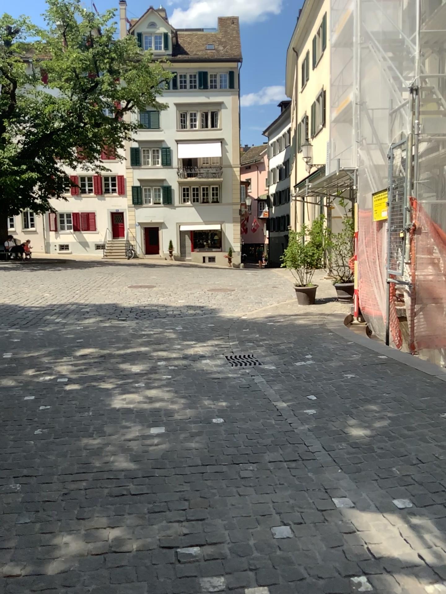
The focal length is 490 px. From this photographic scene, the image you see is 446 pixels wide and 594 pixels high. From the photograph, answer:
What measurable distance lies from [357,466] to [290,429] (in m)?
0.71

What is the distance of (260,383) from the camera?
485cm

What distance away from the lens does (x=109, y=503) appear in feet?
8.63

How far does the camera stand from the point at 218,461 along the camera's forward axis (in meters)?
3.14

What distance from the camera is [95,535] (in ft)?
7.68

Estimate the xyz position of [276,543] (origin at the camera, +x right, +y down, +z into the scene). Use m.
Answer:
(0.24, 1.15, 2.29)

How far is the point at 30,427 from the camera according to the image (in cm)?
368

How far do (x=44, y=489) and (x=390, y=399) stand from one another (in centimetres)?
283

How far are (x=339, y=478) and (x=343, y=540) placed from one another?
633 millimetres

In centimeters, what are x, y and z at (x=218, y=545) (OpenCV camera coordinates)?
(-3, 115, 228)

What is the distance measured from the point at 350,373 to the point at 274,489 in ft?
7.91

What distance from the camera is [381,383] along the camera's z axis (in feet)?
15.2

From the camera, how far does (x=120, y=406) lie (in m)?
4.16

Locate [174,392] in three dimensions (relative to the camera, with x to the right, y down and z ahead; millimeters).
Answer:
(-459, 895, 4555)

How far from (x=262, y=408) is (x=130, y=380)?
1.45 m

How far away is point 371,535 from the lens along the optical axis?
2354 millimetres

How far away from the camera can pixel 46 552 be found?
2225mm
